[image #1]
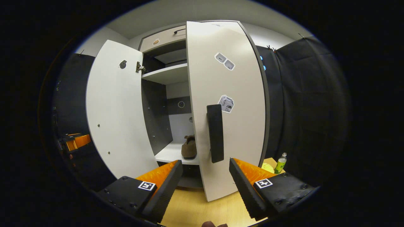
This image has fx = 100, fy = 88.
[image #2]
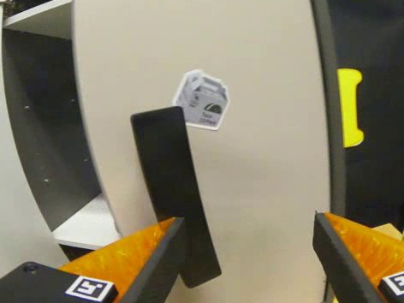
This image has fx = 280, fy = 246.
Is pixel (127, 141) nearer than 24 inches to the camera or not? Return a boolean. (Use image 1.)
True
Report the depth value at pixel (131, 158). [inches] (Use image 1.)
Pixel (131, 158) sits 10.3 inches from the camera.
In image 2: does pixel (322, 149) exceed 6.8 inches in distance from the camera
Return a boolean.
True
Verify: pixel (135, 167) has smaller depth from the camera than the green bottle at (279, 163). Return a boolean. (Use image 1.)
True
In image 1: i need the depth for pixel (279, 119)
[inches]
As far as I can tell, pixel (279, 119) is 35.7 inches from the camera.
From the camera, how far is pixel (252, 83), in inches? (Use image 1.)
The estimated depth of pixel (252, 83) from the camera is 11.7 inches.
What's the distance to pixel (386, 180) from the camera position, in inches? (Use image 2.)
Looking through the camera, pixel (386, 180) is about 38.3 inches away.
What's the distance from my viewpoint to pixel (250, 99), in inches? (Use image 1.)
Pixel (250, 99) sits 11.9 inches from the camera.
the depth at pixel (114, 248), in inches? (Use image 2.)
The distance between the lens and pixel (114, 248) is 4.7 inches.
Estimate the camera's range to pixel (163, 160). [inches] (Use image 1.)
The camera is separated from pixel (163, 160) by 16.0 inches.
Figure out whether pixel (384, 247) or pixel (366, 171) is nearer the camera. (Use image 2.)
Between pixel (384, 247) and pixel (366, 171), the nearer to the camera turns out to be pixel (384, 247).
